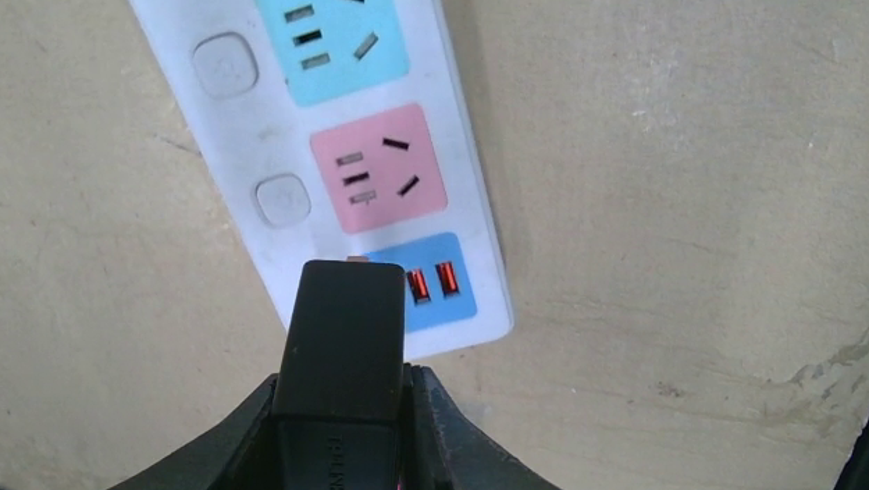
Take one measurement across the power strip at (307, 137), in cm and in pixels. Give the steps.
Actual size: about 7.7 cm
Edges: (208, 162), (463, 100)
Apparent size = sqrt((463 - 208)^2 + (162 - 100)^2) = 262 px
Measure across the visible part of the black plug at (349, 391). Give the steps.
Actual size: about 2.5 cm
Edges: (275, 387), (400, 394)
Apparent size = sqrt((400 - 275)^2 + (394 - 387)^2) = 125 px
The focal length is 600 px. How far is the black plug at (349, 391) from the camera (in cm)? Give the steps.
Depth = focal length * actual size / apparent size = 600 * 2.5 / 125 = 12.0 cm
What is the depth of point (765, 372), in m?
0.26
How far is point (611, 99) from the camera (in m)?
0.20
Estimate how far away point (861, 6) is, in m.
0.18
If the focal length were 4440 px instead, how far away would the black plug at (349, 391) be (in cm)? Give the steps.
Depth = focal length * actual size / apparent size = 4440 * 2.5 / 125 = 88.8 cm
